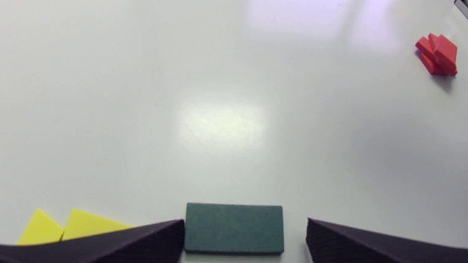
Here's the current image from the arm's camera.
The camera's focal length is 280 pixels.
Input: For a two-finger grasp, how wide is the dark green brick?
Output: 2.2 centimeters
